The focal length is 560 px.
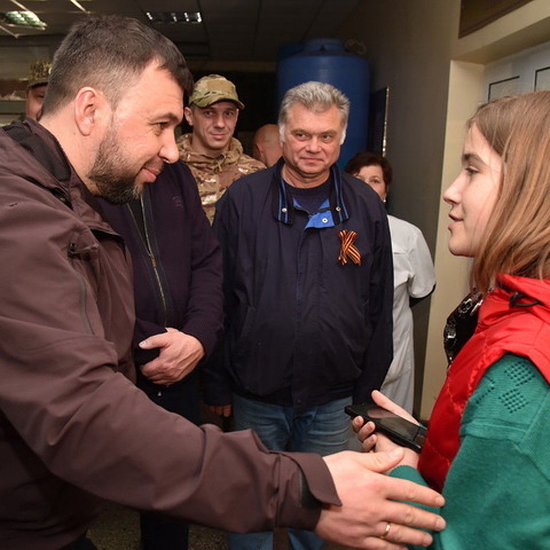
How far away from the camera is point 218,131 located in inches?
108

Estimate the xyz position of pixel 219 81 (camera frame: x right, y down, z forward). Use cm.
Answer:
(-28, -97, 279)

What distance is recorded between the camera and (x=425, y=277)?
2738 mm

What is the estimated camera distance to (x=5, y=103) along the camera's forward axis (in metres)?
7.32

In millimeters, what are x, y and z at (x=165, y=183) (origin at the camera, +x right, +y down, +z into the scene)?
(-381, -317, 1940)

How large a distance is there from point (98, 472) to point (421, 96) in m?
3.57

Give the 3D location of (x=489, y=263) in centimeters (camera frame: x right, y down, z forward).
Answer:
(41, -2, 106)

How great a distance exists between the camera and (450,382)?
1036 millimetres

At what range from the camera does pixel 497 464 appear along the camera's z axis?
2.69 ft

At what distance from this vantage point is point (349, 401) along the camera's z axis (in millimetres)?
2174

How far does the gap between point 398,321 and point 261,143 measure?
5.62 ft

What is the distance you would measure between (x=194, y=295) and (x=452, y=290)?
6.66 feet

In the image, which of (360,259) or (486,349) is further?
(360,259)

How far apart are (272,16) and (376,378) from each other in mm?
5502

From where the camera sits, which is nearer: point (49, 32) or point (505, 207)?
point (505, 207)

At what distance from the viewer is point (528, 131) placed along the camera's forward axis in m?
1.02

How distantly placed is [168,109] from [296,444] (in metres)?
1.39

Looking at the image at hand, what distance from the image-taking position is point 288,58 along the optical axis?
479 centimetres

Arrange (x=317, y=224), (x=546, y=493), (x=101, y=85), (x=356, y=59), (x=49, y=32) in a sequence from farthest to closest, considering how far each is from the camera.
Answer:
1. (x=49, y=32)
2. (x=356, y=59)
3. (x=317, y=224)
4. (x=101, y=85)
5. (x=546, y=493)

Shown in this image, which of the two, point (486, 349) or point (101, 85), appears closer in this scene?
point (486, 349)

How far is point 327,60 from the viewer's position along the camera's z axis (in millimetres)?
4613

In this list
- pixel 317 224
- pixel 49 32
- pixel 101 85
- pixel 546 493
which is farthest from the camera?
pixel 49 32

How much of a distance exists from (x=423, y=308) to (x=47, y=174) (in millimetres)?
2959
